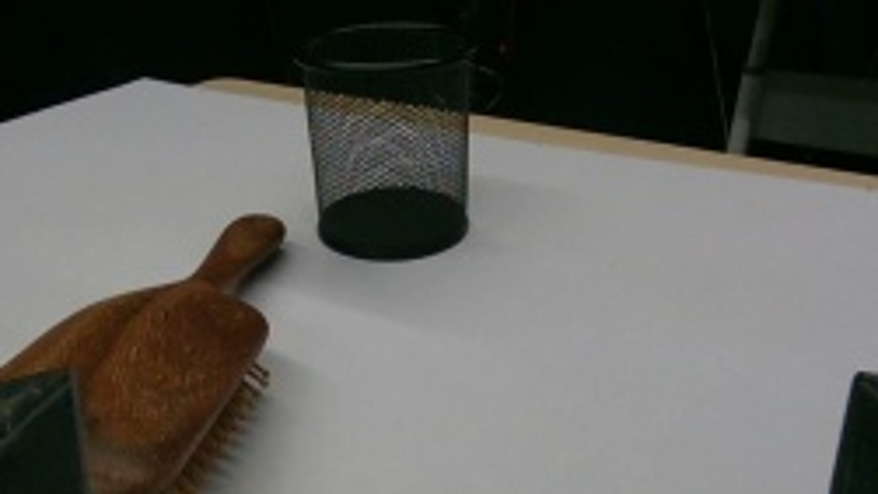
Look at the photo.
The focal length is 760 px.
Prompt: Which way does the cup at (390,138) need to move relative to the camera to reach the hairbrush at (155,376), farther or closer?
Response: Closer

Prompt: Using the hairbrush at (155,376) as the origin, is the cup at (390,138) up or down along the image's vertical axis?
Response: Up

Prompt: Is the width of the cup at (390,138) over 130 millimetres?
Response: No

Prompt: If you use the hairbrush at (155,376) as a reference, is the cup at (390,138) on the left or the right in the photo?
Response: Right

